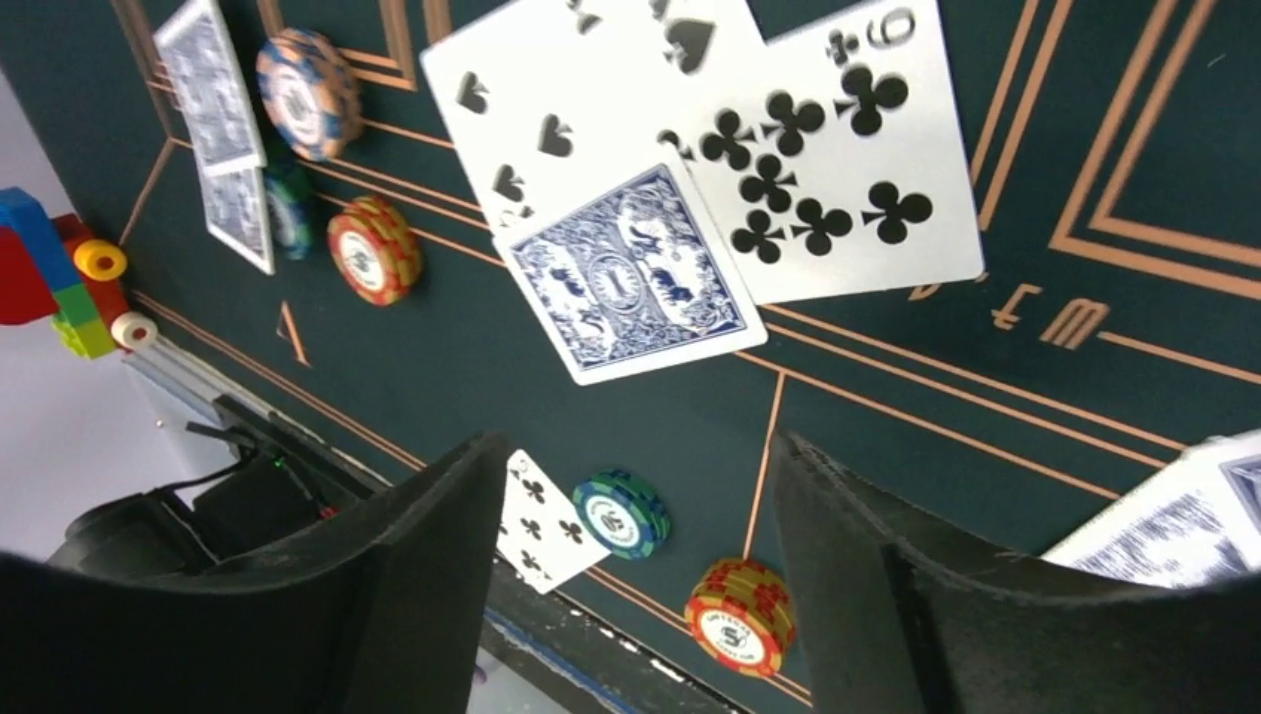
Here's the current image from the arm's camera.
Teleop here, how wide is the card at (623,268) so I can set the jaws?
60 millimetres
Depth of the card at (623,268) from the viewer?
204 millimetres
